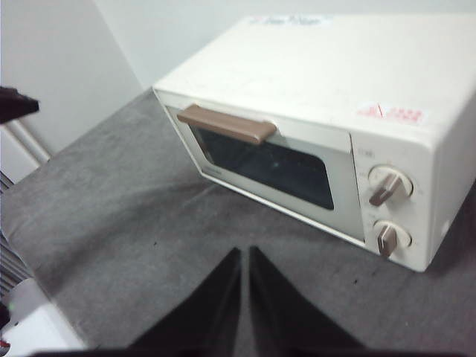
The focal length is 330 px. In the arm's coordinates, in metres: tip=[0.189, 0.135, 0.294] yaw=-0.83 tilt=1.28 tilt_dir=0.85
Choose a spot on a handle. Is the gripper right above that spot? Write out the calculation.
Handle: at (239, 128)
Where the gripper would land: below the picture
Error right in the picture ≈ -0.031 m
Error up in the picture ≈ 0.222 m
Picture right, in the arm's axes = (cos(yaw), sin(yaw)) = (cos(-0.83), sin(-0.83)) = (0.675, -0.738)
Picture up, in the arm's axes = (-sin(yaw), cos(yaw)) = (0.738, 0.675)
Move = error right * picture right + error up * picture up = -0.031 * (0.675, -0.738) + 0.222 * (0.738, 0.675) = (0.143, 0.173) m
Goal = tip + move = (0.189, 0.135) + (0.143, 0.173) = (0.332, 0.308) m
Distance to move = sqrt(0.143^2 + 0.173^2) = 0.224 m
Lined up (within 0.02 m)? 0.224 >= 0.02, so no
